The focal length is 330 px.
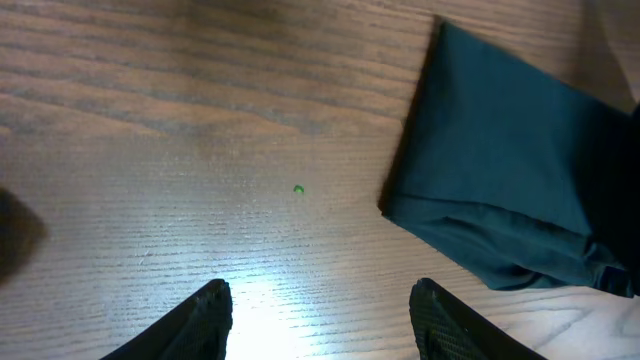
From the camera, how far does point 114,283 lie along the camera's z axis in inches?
7.87

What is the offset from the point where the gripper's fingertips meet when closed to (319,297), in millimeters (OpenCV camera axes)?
(-2, 54, 148)

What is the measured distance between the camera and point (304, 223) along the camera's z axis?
0.233 m

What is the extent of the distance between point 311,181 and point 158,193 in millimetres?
99

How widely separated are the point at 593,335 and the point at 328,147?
0.365m

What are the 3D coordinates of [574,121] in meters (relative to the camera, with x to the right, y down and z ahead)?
(0.232, -0.054, 0.297)

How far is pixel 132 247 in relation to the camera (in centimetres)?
20.1

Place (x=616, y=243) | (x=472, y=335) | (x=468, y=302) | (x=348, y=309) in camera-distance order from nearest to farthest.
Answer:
(x=472, y=335)
(x=348, y=309)
(x=468, y=302)
(x=616, y=243)

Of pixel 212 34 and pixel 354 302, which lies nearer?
pixel 212 34

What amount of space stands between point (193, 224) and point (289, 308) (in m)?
0.092

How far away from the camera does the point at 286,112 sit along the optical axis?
8.67 inches

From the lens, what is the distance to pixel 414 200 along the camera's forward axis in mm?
252

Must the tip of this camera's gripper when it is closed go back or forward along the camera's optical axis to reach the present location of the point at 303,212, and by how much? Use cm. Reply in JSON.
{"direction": "forward", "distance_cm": 13.7}

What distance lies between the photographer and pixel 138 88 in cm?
19.2

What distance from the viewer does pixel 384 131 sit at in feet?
0.800

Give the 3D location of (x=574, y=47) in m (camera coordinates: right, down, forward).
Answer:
(0.229, -0.121, 0.292)

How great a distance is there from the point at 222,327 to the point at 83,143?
16.0 cm

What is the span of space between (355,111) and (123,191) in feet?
0.525

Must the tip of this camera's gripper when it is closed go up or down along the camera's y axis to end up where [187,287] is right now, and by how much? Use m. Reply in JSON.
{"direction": "down", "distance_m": 0.037}

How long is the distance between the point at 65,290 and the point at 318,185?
6.63 inches

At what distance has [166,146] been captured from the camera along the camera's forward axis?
20.0cm

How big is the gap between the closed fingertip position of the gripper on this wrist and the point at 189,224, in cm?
14.3

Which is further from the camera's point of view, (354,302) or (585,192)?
(585,192)

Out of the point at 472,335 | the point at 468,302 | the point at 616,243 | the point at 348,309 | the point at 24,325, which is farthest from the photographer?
the point at 616,243

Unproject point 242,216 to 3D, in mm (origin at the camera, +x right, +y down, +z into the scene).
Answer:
(-54, 24, 219)

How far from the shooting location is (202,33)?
0.653 feet

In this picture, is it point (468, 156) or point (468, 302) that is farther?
point (468, 302)
